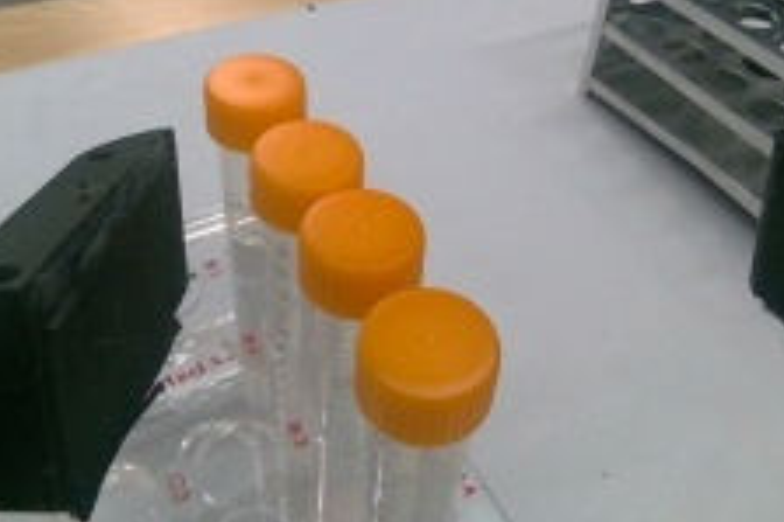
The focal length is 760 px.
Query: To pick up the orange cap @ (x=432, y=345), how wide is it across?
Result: 0.019m
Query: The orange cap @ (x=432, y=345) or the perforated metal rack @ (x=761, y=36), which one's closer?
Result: The orange cap
